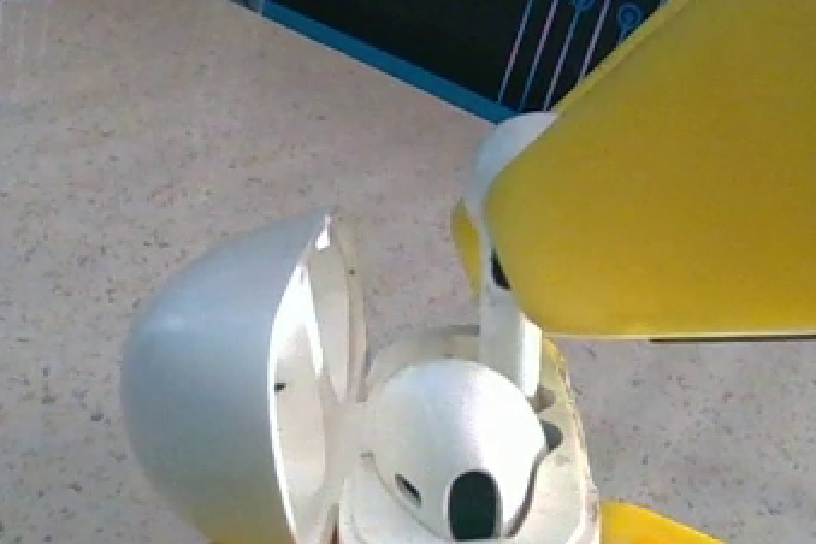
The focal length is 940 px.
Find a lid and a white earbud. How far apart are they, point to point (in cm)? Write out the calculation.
Lid: pixel (244, 359), depth ~ 6.4 cm
White earbud: pixel (456, 439), depth ~ 6.8 cm
Gap in the image plane ~ 1.6 cm
Depth gap = 6.8 - 6.4 = 0.4 cm
Straight-line distance = sqrt(gap in the image plane**2 + depth gap**2) = sqrt(1.6**2 + 0.4**2) = 1.6 cm
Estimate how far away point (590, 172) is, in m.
0.076
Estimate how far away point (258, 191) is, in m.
0.475
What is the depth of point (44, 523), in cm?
26.8
